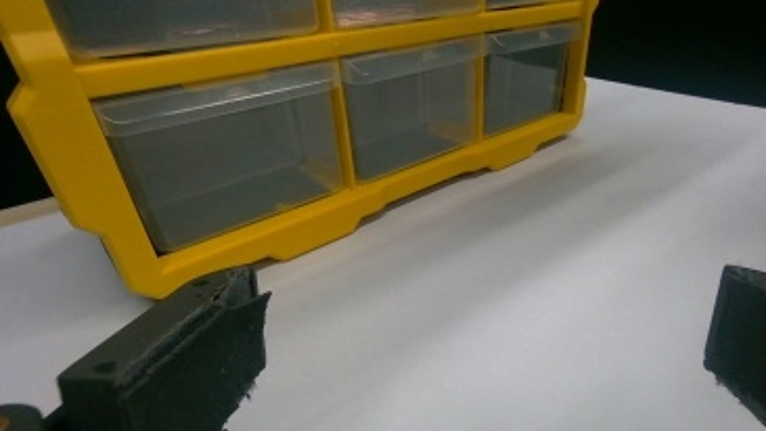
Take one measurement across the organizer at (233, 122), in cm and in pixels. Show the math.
True size ≈ 33.7 cm
Opposite edges: (30, 148), (536, 148)
Size in the image = 536 - 30 = 506 px
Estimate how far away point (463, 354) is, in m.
0.214
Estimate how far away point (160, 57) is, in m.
0.199
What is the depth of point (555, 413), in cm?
18.7
